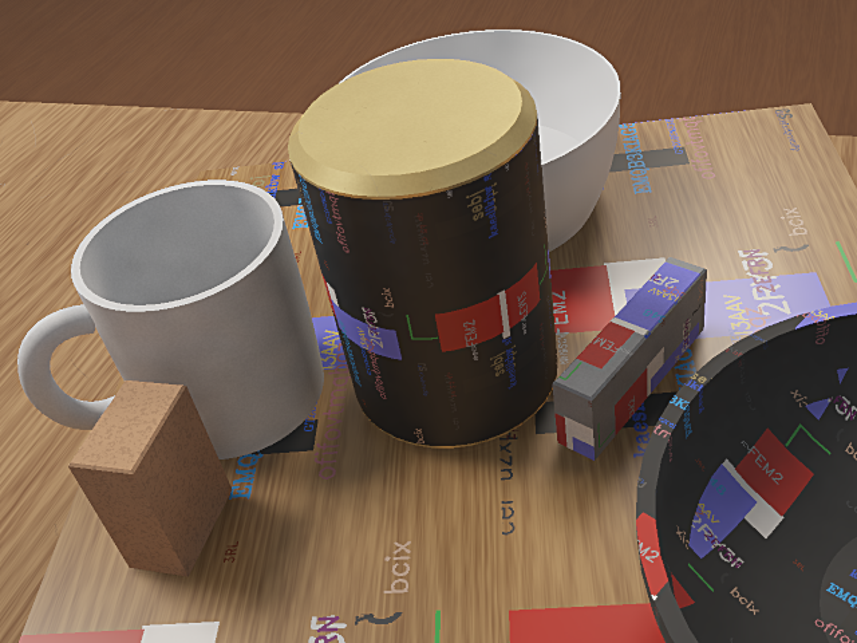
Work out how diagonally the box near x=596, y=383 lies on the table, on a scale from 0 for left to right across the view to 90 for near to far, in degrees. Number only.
50
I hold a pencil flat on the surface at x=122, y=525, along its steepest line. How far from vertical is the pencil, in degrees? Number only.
0
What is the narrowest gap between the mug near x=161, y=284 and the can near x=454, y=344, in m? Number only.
0.01
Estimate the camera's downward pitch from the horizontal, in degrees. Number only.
41
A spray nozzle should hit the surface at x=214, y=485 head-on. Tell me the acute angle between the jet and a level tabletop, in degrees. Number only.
0
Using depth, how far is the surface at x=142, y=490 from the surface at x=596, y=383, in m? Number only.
0.14
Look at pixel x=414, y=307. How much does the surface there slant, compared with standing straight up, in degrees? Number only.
0
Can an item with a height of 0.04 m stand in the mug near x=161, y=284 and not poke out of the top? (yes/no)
yes
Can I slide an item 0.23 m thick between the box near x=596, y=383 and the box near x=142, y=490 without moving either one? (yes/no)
no
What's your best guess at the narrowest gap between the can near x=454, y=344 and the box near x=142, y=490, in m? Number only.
0.05
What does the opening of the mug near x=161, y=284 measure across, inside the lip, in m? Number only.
0.07
